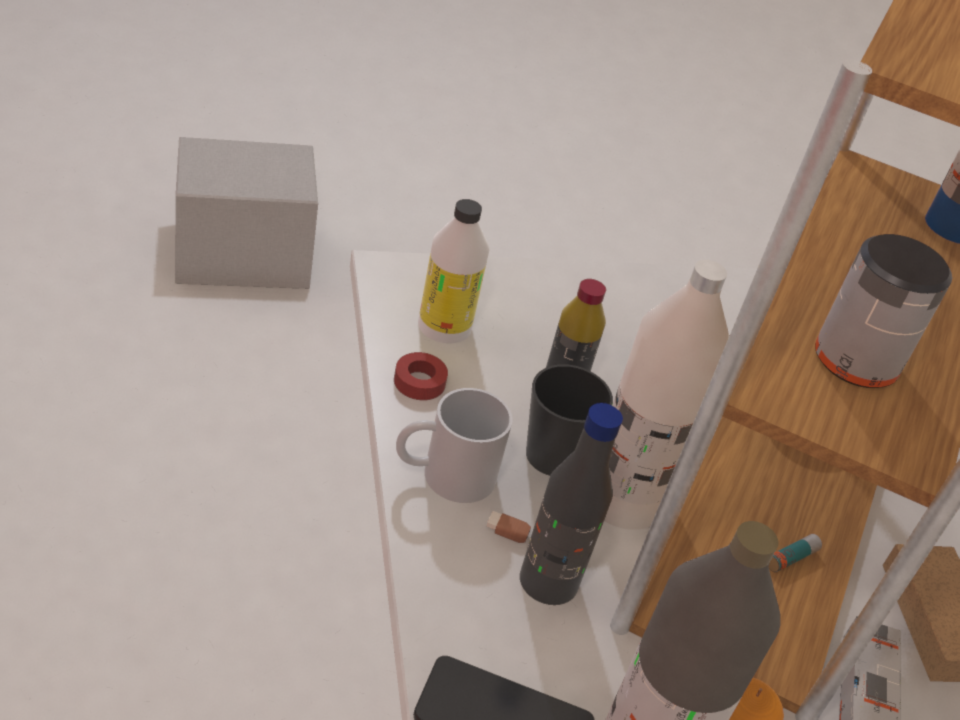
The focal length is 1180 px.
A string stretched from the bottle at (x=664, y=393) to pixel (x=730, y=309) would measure 1.6 feet.
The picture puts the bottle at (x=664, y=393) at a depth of 3.6 feet.
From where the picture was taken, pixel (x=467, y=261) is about 4.4 feet away.
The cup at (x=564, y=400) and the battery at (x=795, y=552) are 0.9 feet apart.
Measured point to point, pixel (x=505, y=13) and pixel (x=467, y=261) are 8.7 feet apart.
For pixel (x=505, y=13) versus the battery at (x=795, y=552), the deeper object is pixel (x=505, y=13).
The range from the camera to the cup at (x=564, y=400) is 4.2 feet.
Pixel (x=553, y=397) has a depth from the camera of 4.2 feet.
